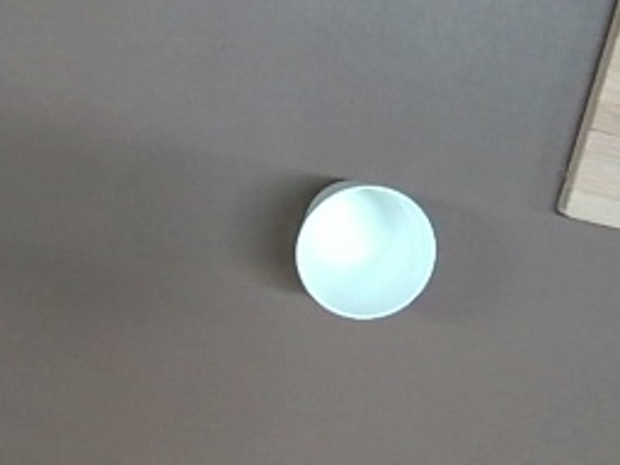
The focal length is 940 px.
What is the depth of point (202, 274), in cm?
61.0
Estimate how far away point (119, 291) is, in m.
0.613
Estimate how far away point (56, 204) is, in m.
0.604
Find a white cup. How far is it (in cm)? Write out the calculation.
Location: (366, 243)
Opposite edges: (344, 316), (387, 187)
Apparent size = √((387 − 344)² + (316 − 187)²) = 136 px
Real size ≈ 8.1 cm
Depth = focal length × real size / apparent size = 940 × 8.1 / 136 = 56.0 cm
